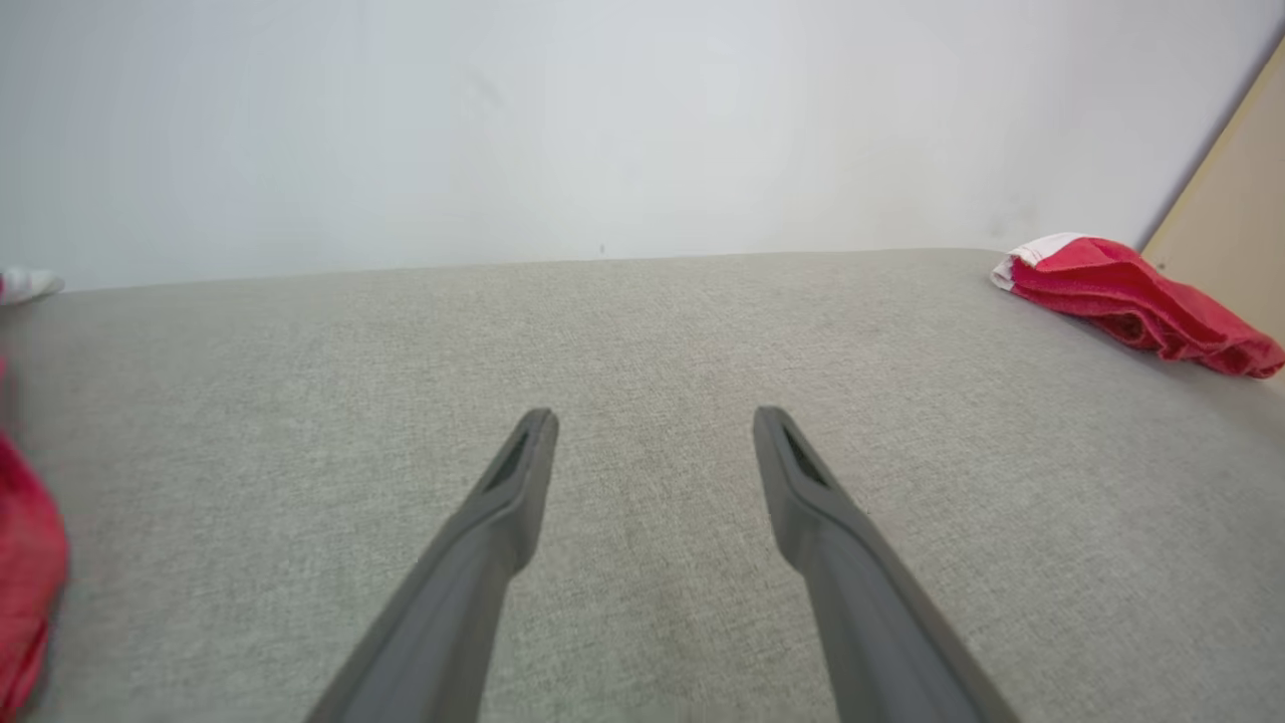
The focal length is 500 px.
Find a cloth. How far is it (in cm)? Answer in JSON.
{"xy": [1081, 274], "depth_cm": 34.9}
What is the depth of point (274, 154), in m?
0.463
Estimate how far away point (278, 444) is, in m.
0.171
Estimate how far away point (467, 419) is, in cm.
19.0
